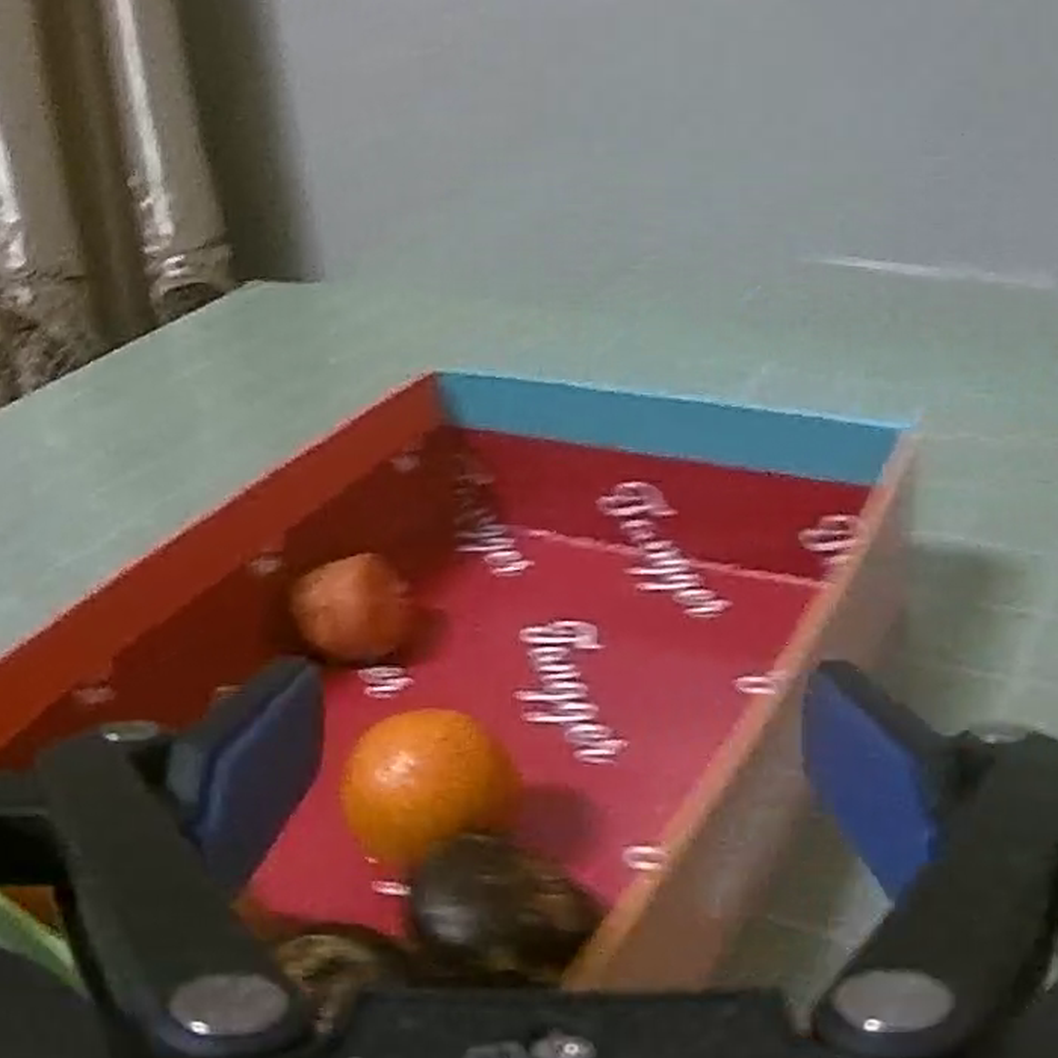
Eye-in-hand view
1. If you measured straight from the brown fruit at x=352, y=612 to the orange at x=428, y=776 with a ruler, what would you get?
[a] 8.5 cm
[b] 12.1 cm
[a] 8.5 cm
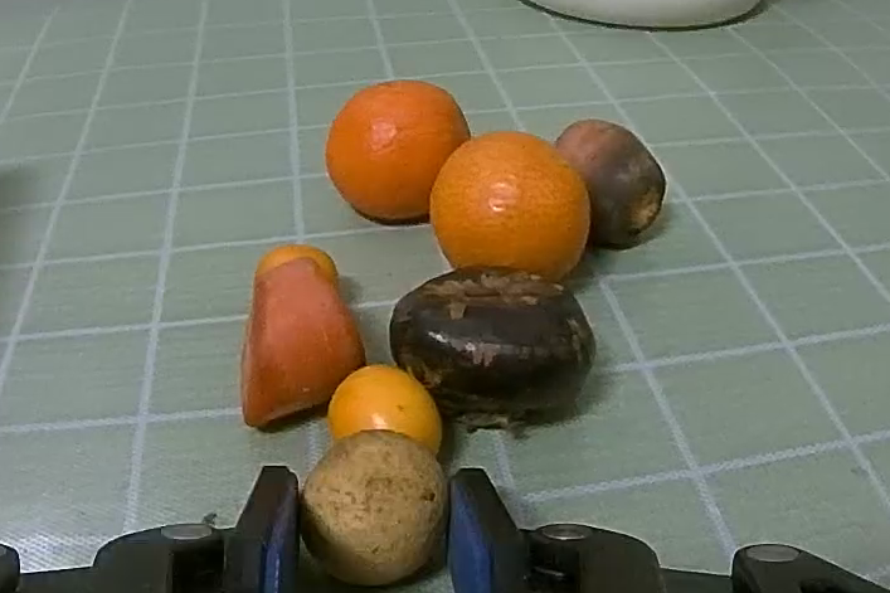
2. If you measured straight from the dark wrinkled fruit at x=497, y=348 to the tan round fruit at x=371, y=500 with a ruler, what would you get?
[a] 3.0 cm
[b] 4.6 cm
[c] 7.2 cm
[d] 11.3 cm
[b] 4.6 cm
